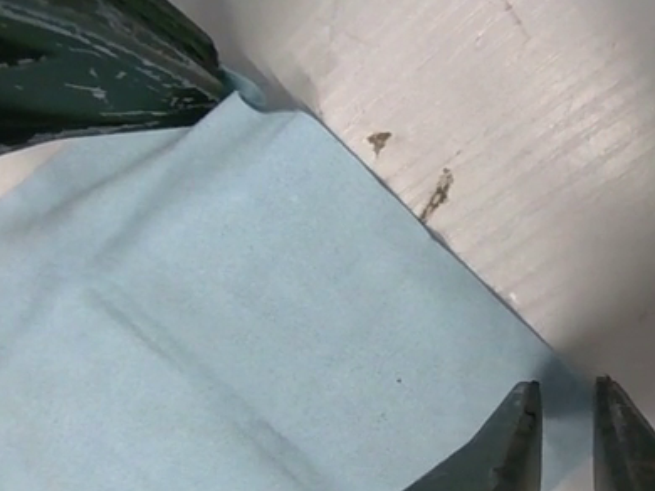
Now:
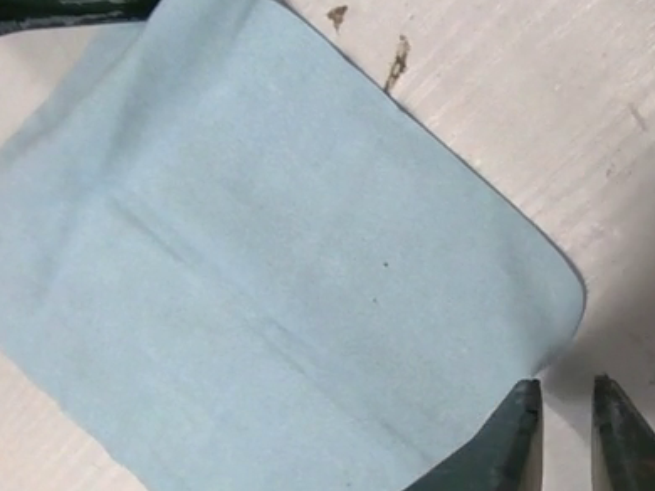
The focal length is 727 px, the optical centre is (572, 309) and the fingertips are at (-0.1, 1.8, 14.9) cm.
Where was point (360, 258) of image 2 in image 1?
[372, 372]
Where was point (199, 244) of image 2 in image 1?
[191, 344]
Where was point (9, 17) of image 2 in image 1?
[45, 129]
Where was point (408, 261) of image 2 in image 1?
[424, 380]
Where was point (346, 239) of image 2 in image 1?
[359, 354]
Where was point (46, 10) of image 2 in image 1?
[84, 122]
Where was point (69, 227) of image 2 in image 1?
[33, 314]
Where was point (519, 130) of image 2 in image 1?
[551, 267]
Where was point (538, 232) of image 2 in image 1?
[558, 361]
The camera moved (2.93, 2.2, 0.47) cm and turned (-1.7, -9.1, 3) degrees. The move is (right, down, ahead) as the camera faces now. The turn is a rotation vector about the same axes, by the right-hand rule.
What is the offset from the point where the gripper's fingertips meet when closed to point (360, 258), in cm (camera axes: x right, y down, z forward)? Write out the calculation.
In image 1: (372, 372)
Lens distortion: small
Without the rotation = (372, 372) rotated by (1.7, 9.1, -3) degrees = (495, 356)
Disparity in x = 495 - 360 = 135 px
Pixels from centre = 495 - 572 = -77 px
Depth = (focal length * move right - pixels from centre * move ahead) / disparity = (727 * 2.93 - (-77) * 0.47) / 135 = (2130.11 - (-36.19)) / 135 = 2166.3 / 135 = 16.0 cm
Right of the camera = (x - centre x) * depth / focal length = (360 - 572) * 16.0 / 727 = -4.7 cm
Down from the camera = (y - centre y) * depth / focal length = (258 - 309) * 16.0 / 727 = -1.1 cm
From the fingertips = (right, down, depth) - fingertips = (-4.7, -1.1, 16.0) - (-0.1, 1.8, 14.9) = (-4.6, -2.9, 1.1) cm
Between the fingers? no
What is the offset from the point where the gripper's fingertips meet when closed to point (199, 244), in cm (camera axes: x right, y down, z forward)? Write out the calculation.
In image 1: (191, 344)
Lens distortion: small
Without the rotation = (191, 344) rotated by (1.7, 9.1, -3) degrees = (330, 336)
Disparity in x = 330 - 199 = 131 px
Pixels from centre = 330 - 572 = -242 px
Depth = (focal length * move right - pixels from centre * move ahead) / disparity = (727 * 2.93 - (-242) * 0.47) / 131 = (2130.11 - (-113.74)) / 131 = 2243.85 / 131 = 17.1 cm
Right of the camera = (x - centre x) * depth / focal length = (199 - 572) * 17.1 / 727 = -8.8 cm
Down from the camera = (y - centre y) * depth / focal length = (244 - 309) * 17.1 / 727 = -1.5 cm
From the fingertips = (right, down, depth) - fingertips = (-8.8, -1.5, 17.1) - (-0.1, 1.8, 14.9) = (-8.7, -3.3, 2.2) cm
Between the fingers? no
